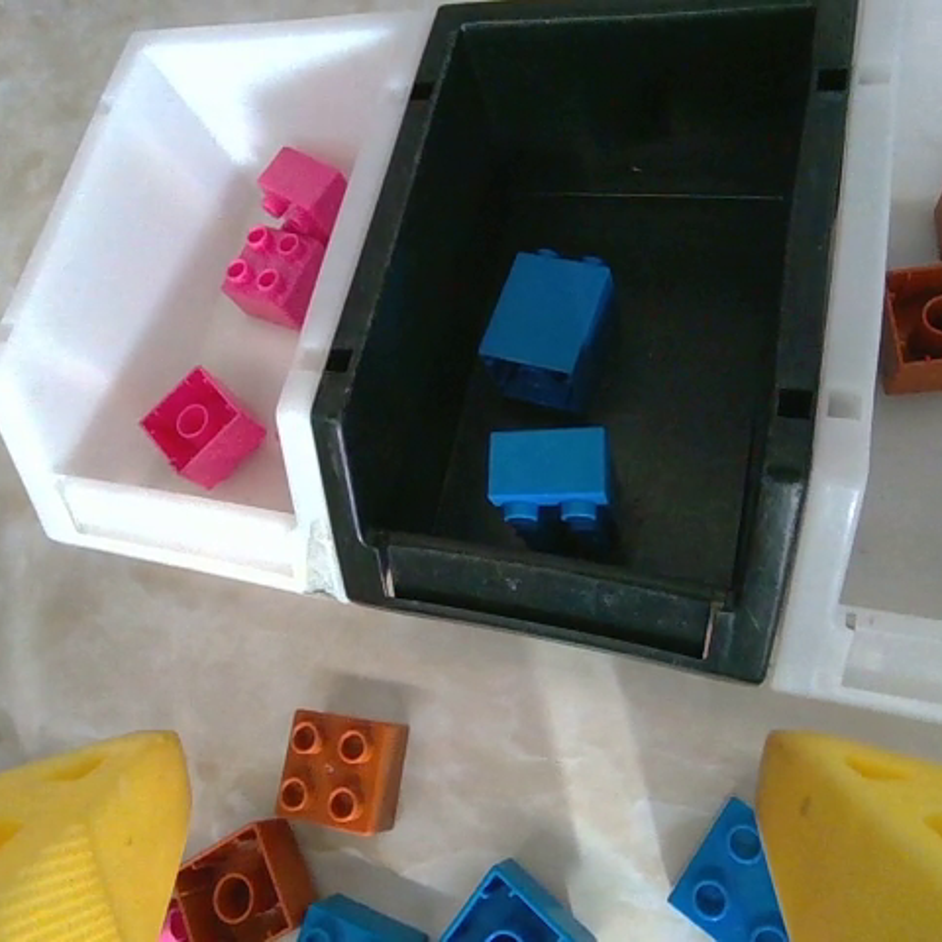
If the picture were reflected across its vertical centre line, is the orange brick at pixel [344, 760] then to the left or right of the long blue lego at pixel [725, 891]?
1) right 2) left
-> 1
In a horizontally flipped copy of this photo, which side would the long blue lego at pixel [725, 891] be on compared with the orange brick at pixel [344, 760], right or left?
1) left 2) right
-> 1
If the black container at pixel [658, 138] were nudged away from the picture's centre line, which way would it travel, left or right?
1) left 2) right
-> 2
